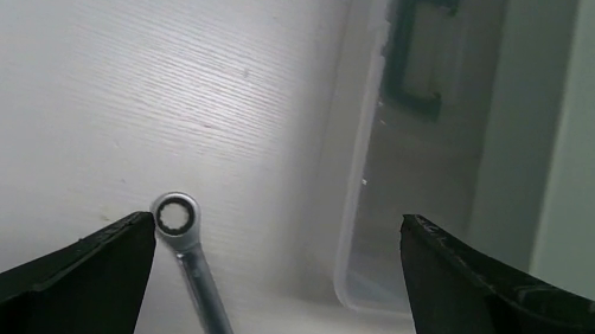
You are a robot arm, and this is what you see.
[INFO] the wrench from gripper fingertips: 8.7 inches
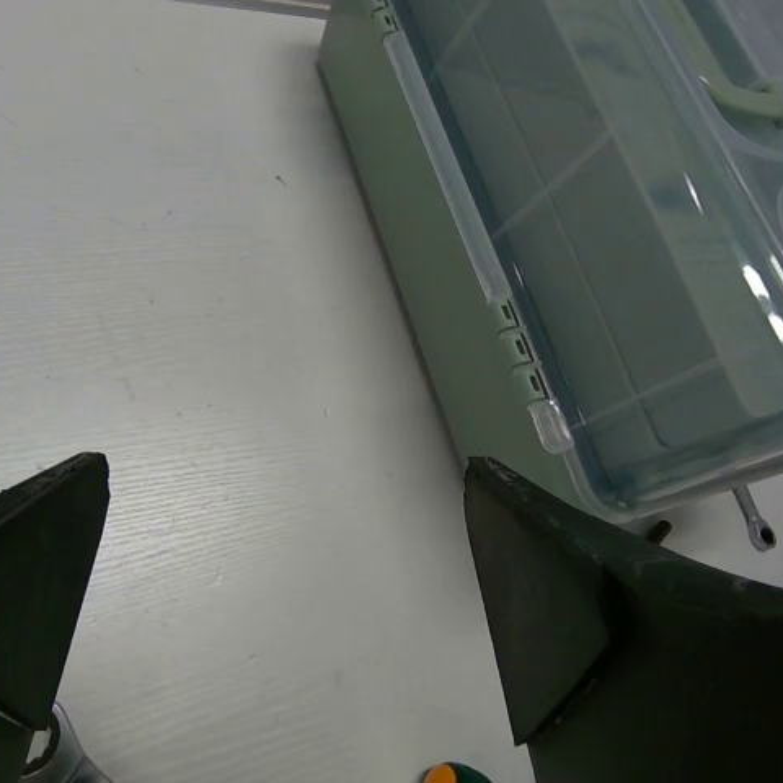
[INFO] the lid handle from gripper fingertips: 11.9 inches
